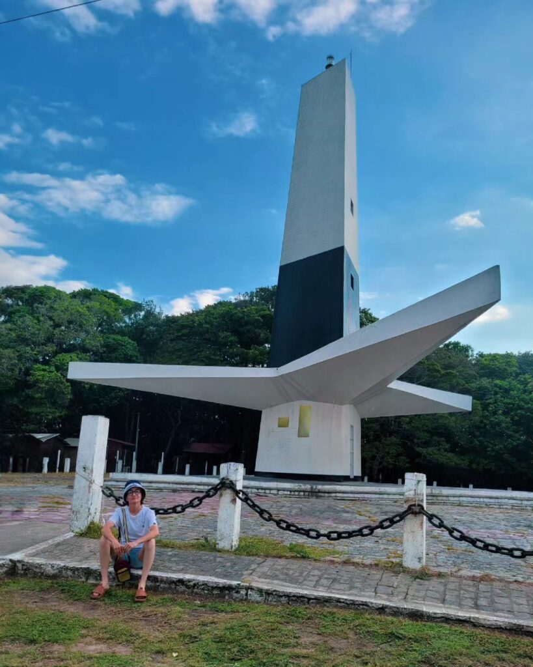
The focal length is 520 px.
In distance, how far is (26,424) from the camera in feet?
81.0

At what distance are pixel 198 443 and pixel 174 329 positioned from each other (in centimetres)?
621

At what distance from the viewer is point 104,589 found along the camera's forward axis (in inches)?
154

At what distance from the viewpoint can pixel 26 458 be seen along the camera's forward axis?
24.4 meters

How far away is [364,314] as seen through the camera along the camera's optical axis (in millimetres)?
25984

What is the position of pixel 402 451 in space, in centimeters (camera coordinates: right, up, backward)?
(635, -548, -2420)

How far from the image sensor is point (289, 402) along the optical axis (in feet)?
49.8

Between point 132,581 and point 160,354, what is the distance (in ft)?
78.3

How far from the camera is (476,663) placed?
2854mm

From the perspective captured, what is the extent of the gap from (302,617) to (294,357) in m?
11.3

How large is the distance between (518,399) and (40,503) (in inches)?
781

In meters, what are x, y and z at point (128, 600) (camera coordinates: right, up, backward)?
(-1.02, -1.96, -3.81)

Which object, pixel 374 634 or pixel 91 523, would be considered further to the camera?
pixel 91 523

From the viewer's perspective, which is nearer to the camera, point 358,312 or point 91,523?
point 91,523

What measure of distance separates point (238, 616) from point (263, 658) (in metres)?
0.71

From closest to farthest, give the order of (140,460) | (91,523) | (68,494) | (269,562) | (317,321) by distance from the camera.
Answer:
(269,562), (91,523), (68,494), (317,321), (140,460)

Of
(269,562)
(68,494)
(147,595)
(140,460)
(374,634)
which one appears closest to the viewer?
(374,634)

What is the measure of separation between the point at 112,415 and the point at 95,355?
4424 mm

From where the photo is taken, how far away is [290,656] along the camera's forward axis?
9.43 feet

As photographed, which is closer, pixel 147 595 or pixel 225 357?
pixel 147 595

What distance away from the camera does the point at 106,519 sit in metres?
6.85

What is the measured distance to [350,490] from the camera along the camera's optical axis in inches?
454

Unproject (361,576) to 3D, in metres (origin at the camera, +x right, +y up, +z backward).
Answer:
(0.79, -2.02, -4.32)
